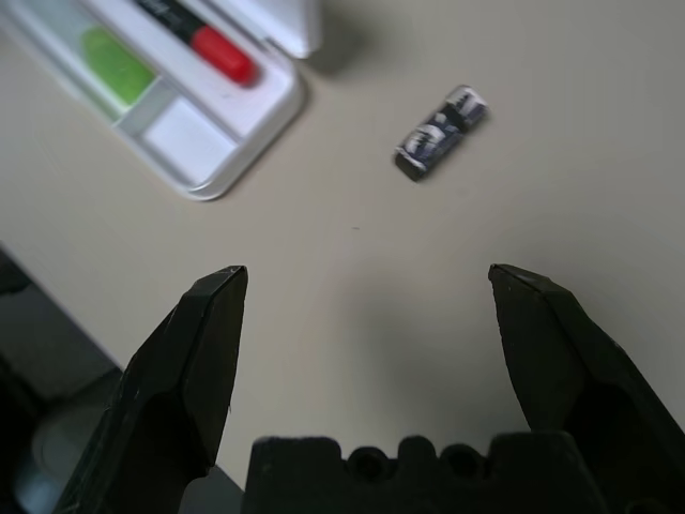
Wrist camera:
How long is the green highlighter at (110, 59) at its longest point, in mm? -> It comes to about 42mm.
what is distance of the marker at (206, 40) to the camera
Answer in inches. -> Looks like 8.6in.
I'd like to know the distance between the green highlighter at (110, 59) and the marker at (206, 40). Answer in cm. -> The distance is about 5.1cm.
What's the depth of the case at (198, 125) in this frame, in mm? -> It's 224mm away.
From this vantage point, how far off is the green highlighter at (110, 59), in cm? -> 21.9cm or so.
